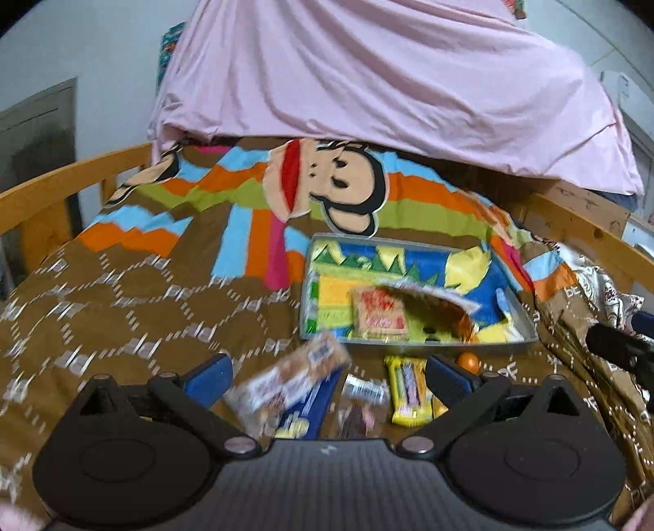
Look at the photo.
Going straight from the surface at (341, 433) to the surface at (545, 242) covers 0.642 m.
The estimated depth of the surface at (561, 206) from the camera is 0.600 m.
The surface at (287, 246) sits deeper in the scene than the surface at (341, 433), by 0.242 m.
